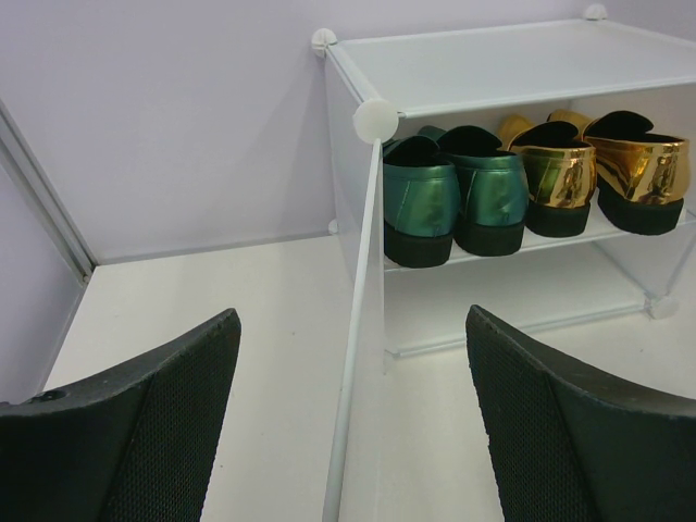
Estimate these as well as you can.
Camera distance of the spot at pixel (135, 479)? In cm, please. Format: JSON
=> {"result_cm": 7.9}
How long would a straight line from the spot at pixel (219, 201) to the spot at pixel (461, 495) be? In cm, please. Format: JSON
=> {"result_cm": 54.5}
Along the viewing direction, how far away is the spot at pixel (219, 201)? In cm, please. Format: JSON
=> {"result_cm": 70.2}
For the spot at pixel (386, 499) and the spot at pixel (257, 368), whose distance to the camera is larger? Format: JSON
=> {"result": "spot at pixel (257, 368)"}
